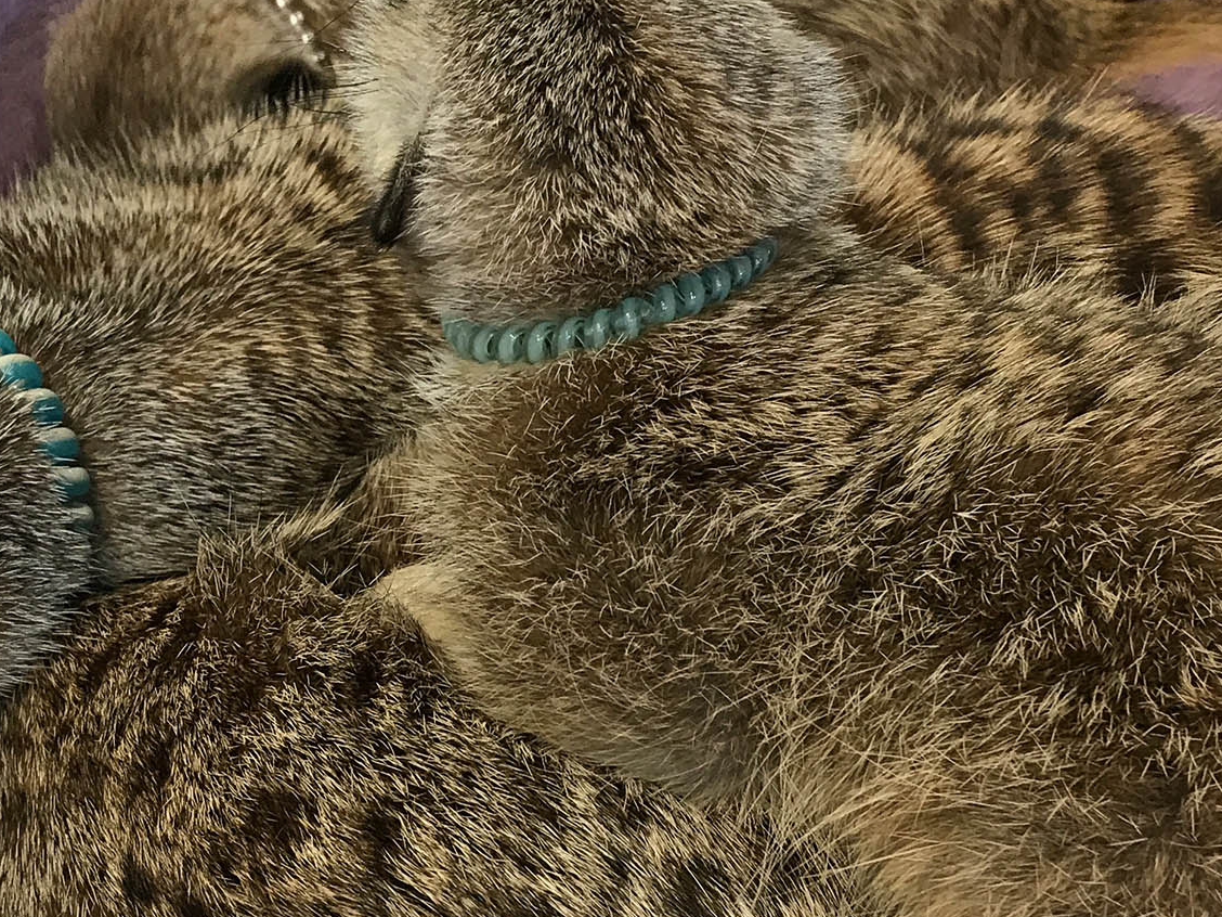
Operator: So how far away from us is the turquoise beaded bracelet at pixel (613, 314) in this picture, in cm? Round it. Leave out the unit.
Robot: 34
